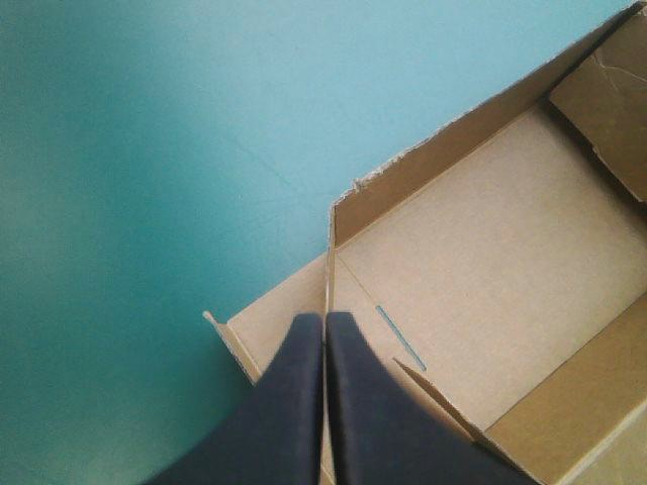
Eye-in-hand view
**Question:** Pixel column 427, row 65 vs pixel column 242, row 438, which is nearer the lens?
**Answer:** pixel column 242, row 438

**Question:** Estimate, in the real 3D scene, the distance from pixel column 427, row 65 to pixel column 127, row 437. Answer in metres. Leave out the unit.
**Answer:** 0.392

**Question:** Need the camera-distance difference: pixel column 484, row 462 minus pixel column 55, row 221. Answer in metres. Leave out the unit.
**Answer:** -0.352

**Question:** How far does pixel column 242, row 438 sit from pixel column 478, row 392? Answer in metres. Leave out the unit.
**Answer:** 0.348

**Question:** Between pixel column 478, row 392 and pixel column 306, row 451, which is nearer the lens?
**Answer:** pixel column 306, row 451

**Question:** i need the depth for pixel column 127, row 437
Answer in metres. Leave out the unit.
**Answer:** 0.369

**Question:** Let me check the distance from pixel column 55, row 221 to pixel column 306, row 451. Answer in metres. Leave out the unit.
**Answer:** 0.410

